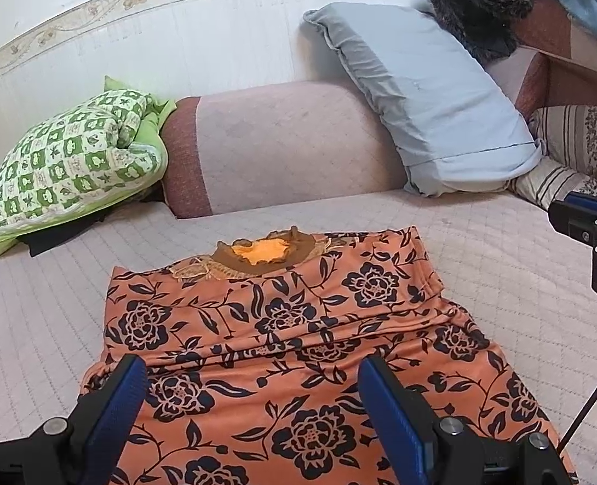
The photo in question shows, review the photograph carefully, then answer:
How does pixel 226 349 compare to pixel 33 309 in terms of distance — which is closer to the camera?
pixel 226 349

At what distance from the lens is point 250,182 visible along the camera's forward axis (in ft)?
2.256

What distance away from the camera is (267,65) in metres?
0.857

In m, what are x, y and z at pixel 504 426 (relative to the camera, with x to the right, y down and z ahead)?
(0.210, 0.170, 0.247)

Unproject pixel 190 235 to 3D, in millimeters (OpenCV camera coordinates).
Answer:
(-203, -15, 613)

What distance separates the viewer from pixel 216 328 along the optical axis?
37.9 centimetres

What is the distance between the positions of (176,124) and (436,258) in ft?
1.983

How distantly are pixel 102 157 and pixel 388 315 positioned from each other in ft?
1.700

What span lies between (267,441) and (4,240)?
27.38 inches

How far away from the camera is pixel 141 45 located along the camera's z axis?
75.8 cm

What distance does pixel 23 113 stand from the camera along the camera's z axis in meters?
0.755

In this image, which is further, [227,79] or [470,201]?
[227,79]

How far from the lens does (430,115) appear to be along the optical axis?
0.583 metres

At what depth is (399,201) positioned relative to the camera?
0.662 m

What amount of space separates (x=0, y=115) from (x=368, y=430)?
129.8 centimetres

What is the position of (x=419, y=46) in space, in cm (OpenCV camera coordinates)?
(30.3, -46.8, 66.9)

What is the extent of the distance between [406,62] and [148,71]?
682 millimetres

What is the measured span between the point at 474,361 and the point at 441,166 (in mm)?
369

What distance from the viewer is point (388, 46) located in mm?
643

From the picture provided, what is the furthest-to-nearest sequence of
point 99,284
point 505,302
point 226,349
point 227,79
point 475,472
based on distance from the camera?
point 227,79 > point 99,284 > point 505,302 > point 226,349 > point 475,472

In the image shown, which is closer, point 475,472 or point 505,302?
point 475,472

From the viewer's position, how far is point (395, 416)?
0.269ft

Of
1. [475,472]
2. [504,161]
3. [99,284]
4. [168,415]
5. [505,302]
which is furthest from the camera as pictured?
[504,161]
